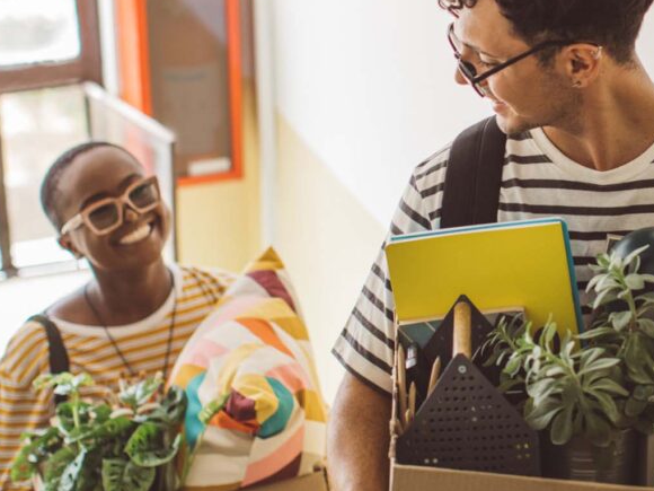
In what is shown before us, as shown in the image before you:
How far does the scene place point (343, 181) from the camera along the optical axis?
3518 mm

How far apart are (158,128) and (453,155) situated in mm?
2446

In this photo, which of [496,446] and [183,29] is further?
[183,29]

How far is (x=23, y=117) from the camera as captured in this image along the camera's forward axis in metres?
4.32

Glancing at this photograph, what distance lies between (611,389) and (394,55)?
6.42 feet

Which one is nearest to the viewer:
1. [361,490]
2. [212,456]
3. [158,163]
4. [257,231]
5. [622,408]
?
[622,408]

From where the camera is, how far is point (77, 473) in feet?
5.87

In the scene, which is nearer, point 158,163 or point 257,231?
point 158,163

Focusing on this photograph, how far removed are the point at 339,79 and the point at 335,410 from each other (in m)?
2.00

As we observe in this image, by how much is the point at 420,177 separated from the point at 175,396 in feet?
2.17

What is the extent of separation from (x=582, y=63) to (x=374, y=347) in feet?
1.30

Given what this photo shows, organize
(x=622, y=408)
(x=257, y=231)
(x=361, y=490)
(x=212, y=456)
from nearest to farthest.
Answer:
(x=622, y=408) → (x=361, y=490) → (x=212, y=456) → (x=257, y=231)

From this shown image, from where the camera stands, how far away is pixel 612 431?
1.11 m

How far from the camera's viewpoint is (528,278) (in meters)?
1.26

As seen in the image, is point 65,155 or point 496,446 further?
point 65,155

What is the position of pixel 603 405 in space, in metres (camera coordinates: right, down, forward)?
(0.23, 0.13, 1.09)

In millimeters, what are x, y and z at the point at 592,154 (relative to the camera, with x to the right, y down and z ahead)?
(286, -98, 1412)

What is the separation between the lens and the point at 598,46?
4.43 ft

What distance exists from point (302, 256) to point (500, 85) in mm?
2675

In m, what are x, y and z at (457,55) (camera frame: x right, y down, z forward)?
(0.14, -0.20, 1.41)

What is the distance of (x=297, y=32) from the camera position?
380 centimetres

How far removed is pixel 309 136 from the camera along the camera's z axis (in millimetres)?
3805

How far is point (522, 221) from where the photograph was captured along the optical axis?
1.29 m
